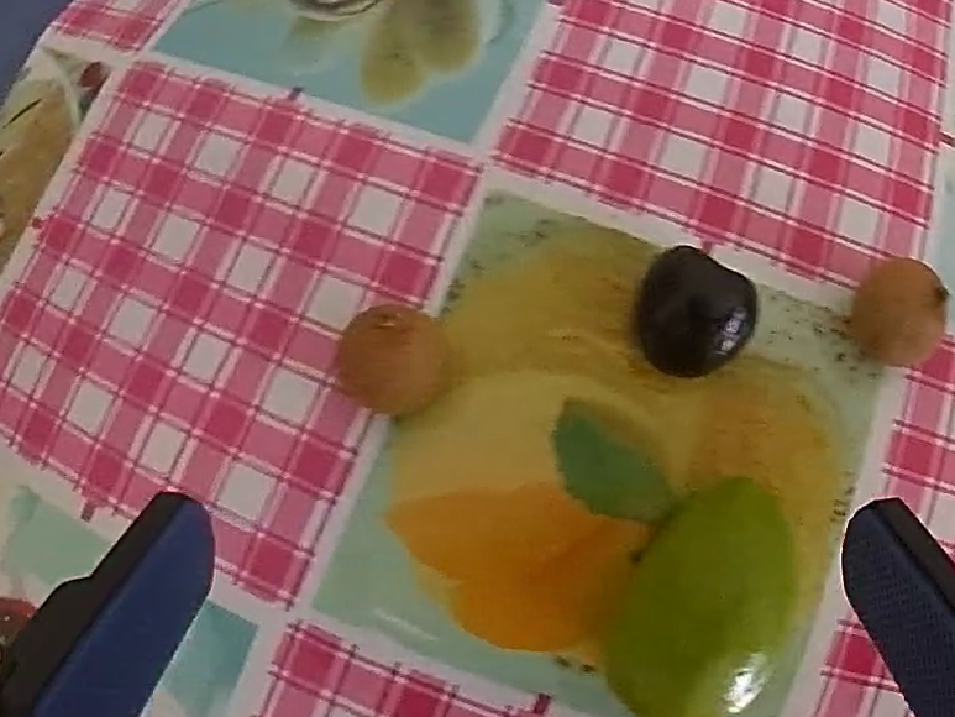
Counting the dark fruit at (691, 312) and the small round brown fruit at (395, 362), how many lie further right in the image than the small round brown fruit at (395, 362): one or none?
one
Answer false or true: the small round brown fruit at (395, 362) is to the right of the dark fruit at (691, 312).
false
